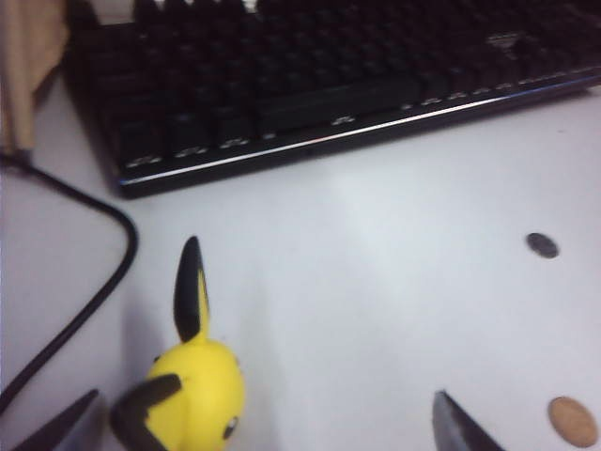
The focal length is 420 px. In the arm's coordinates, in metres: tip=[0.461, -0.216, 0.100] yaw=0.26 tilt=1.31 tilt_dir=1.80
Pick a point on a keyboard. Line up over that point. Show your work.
Keyboard: pixel (310, 85)
Where the gripper would land: below the picture
Offset right in the picture ≈ 0.009 m
Offset up in the picture ≈ 0.194 m
Picture right, in the arm's axes = (cos(yaw), sin(yaw)) = (cos(0.26), sin(0.26)) = (0.966, 0.257)
Picture up, in the arm's axes = (-sin(yaw), cos(yaw)) = (-0.257, 0.966)
Move = offset right × picture right + offset up × picture up = 0.009 × (0.966, 0.257) + 0.194 × (-0.257, 0.966) = (-0.041, 0.190) m
Goal = tip + move = (0.461, -0.216) + (-0.041, 0.190) = (0.420, -0.026) m
Length of the move = √((-0.041)² + 0.190²) = 0.194 m
Lined up already (within 0.02 m)? 0.194 ≥ 0.02, so no
